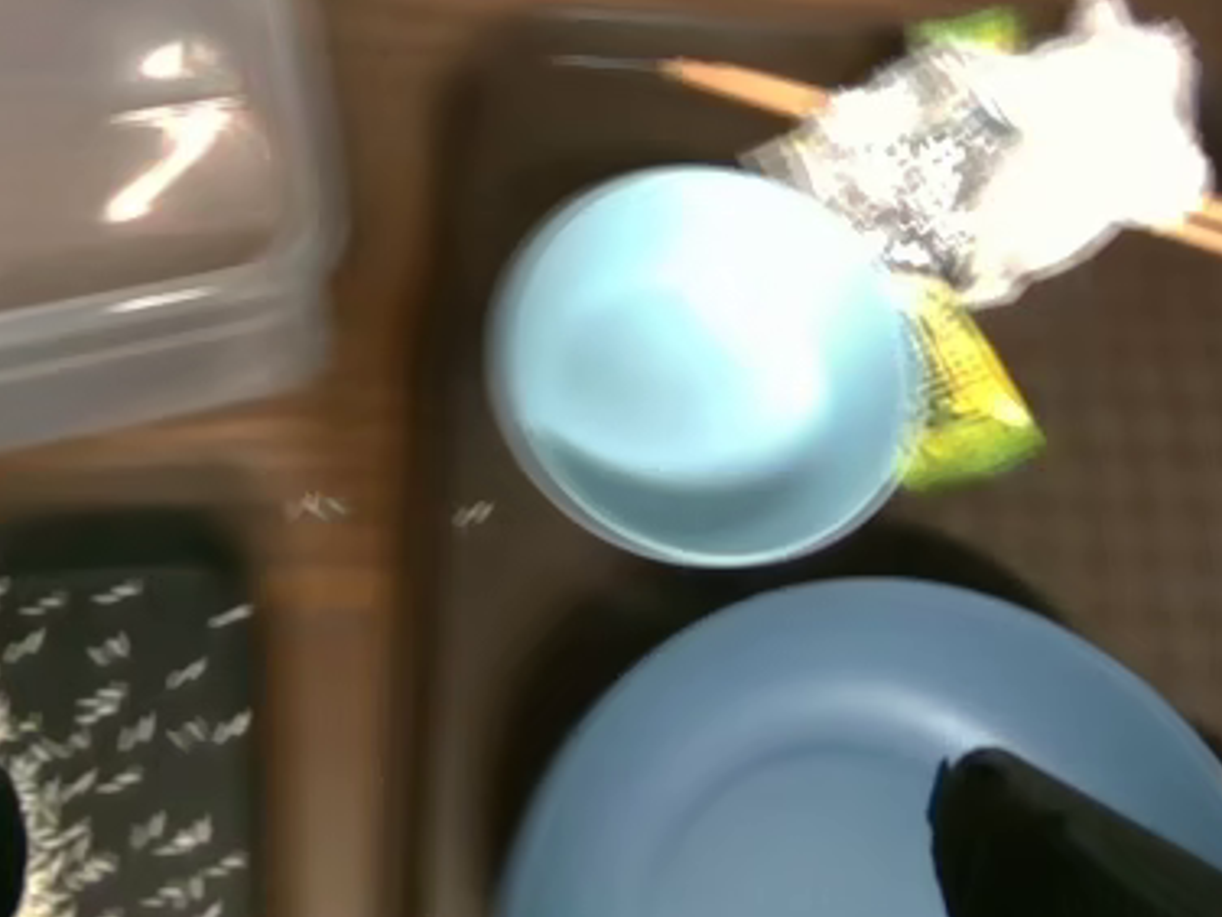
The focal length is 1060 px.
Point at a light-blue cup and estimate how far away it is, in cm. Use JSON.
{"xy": [703, 349], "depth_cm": 34.7}
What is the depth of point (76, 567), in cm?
32.4
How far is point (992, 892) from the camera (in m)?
0.086
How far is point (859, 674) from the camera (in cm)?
31.8
